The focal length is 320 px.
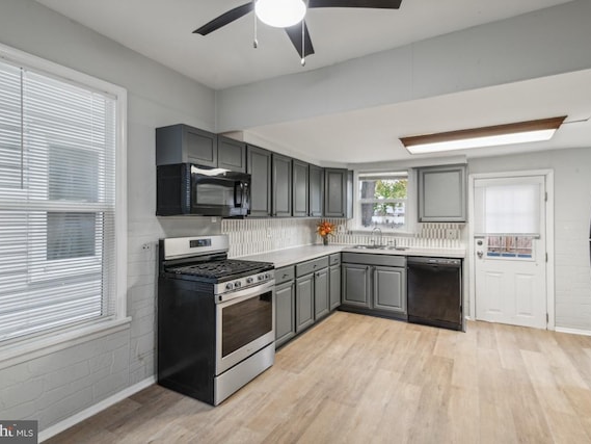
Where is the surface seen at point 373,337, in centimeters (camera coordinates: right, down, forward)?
(91, 135, 372)

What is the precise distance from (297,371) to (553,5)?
3232mm

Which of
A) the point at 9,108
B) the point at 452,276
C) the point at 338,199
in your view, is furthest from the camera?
the point at 338,199

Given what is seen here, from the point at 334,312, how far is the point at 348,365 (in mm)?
1611

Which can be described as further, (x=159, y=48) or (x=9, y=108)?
(x=159, y=48)

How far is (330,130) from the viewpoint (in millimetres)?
3153

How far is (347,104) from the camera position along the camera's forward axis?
2.58 m

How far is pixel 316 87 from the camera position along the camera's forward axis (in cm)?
272

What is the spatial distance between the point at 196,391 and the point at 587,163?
4938 millimetres

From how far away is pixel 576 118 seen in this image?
106 inches

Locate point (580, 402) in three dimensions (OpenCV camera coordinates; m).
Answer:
(2.16, 1.37, 2.40)

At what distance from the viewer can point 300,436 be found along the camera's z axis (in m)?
2.06

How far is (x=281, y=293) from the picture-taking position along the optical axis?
329 cm

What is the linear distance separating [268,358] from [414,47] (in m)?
2.84

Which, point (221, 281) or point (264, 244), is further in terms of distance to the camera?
point (264, 244)

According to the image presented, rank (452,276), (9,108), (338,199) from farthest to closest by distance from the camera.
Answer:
(338,199) > (452,276) > (9,108)

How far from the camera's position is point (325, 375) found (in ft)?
9.28

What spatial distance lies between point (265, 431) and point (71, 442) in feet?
3.94

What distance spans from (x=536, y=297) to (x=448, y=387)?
7.72 feet

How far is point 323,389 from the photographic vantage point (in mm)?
2609

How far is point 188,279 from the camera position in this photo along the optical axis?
8.24 feet

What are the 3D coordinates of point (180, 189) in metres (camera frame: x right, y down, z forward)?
(-0.92, -0.26, 2.55)
